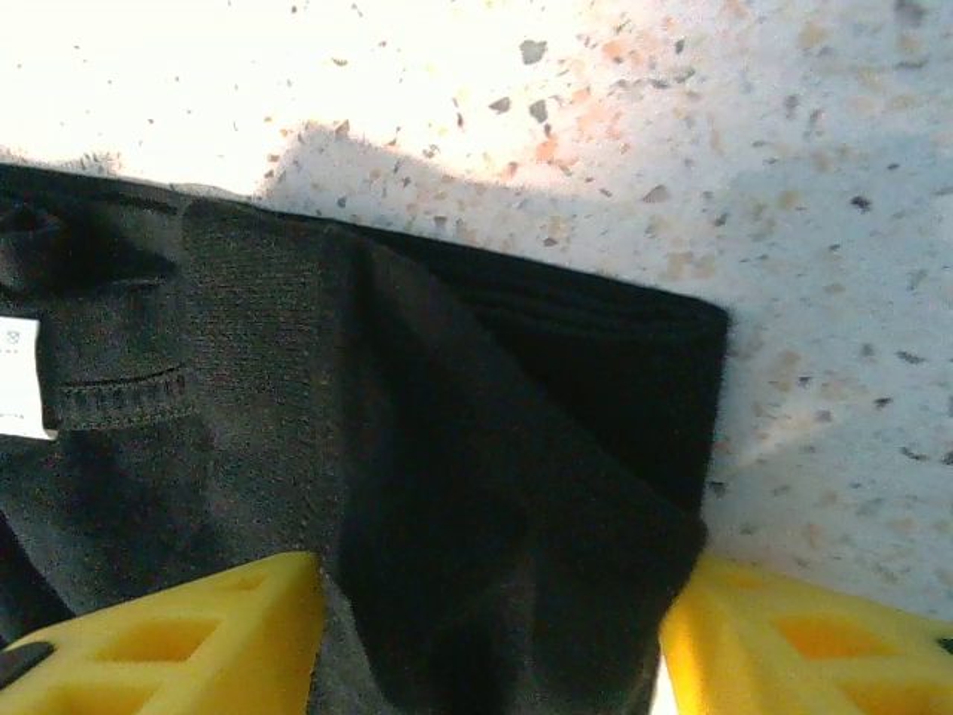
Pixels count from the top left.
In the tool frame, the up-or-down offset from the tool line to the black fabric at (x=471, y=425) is two centimetres up.
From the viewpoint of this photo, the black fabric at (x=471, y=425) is nine centimetres away.
